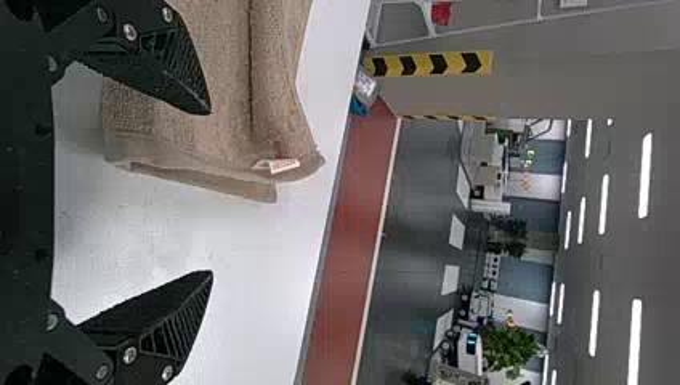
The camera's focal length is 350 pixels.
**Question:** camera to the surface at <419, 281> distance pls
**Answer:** about 454 cm

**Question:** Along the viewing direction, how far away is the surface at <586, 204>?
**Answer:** about 899 cm

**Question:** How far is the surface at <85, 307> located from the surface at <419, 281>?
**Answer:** about 461 cm

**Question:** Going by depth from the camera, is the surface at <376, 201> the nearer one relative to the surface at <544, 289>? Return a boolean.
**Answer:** true

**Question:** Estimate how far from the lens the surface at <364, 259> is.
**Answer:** about 280 cm

